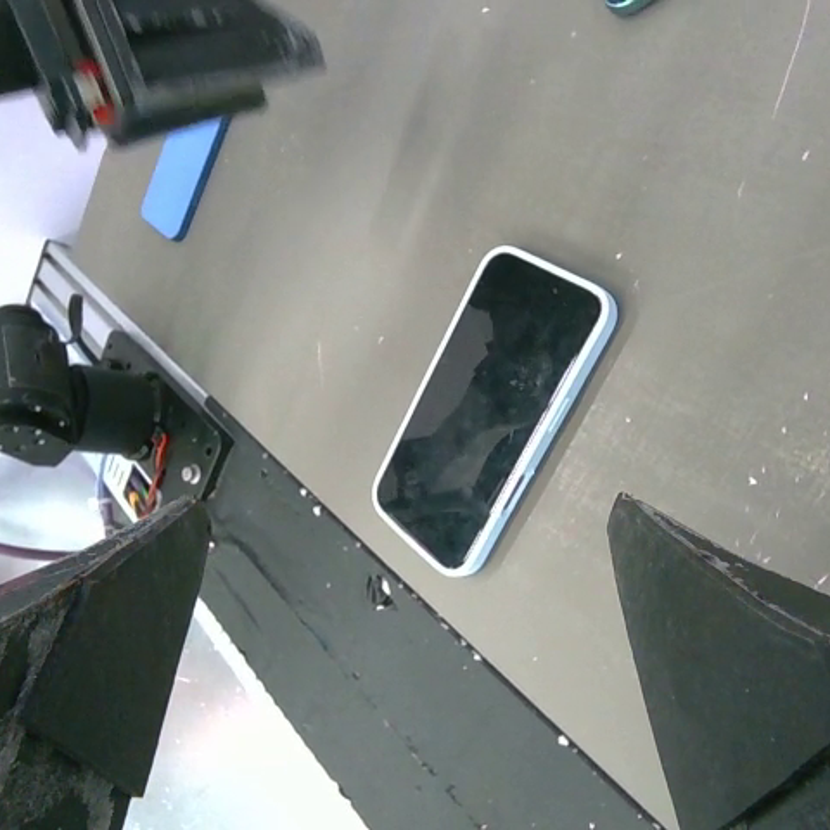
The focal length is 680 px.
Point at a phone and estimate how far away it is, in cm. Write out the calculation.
Location: (526, 338)
Edges: (419, 553), (561, 268)
Span in pixels = sqrt((561 - 419)^2 + (553 - 268)^2) = 318 px
Actual span: about 15.2 cm
Distance from the camera = focal length * actual span / span in pixels = 680 * 15.2 / 318 = 32.5 cm
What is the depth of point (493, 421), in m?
0.317
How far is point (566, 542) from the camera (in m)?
0.301
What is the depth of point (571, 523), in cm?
30.0
